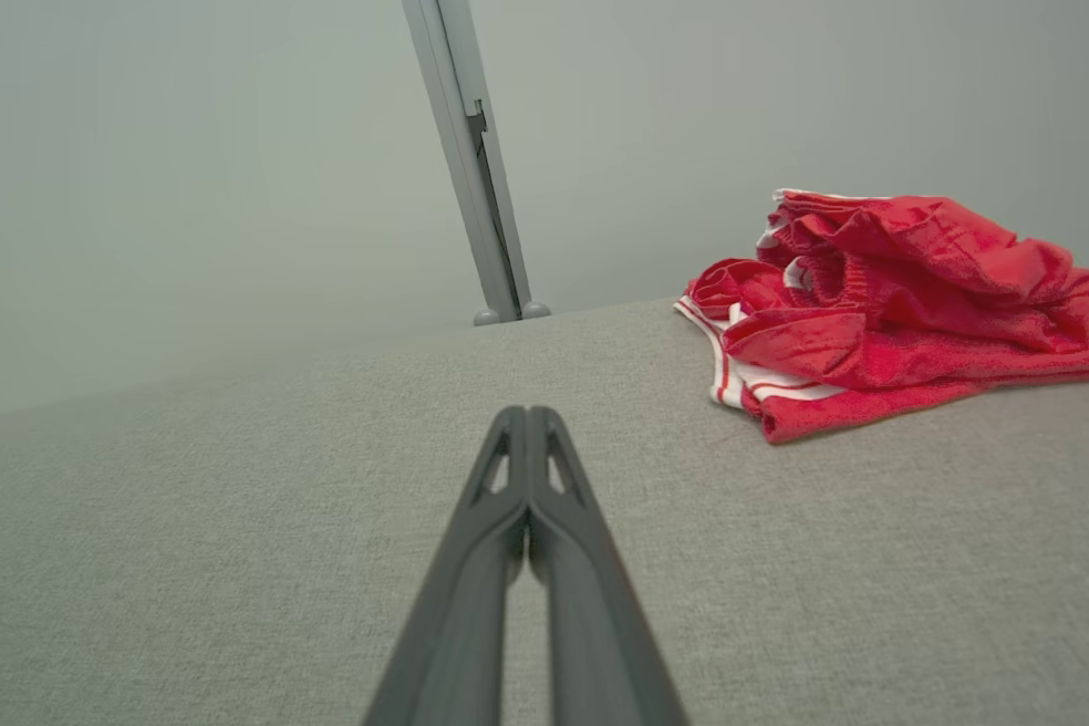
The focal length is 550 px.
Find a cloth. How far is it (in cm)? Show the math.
Pixel: (896, 306)
Edge pixels: (884, 198), (923, 408)
Span in pixels = √((923 − 884)² + (408 − 198)²) = 214 px
Actual span ≈ 11.2 cm
Depth = focal length × actual span ÷ span in pixels = 550 × 11.2 ÷ 214 = 28.8 cm
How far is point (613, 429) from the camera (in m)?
0.302
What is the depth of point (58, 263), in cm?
77.5
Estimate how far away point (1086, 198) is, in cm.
61.5
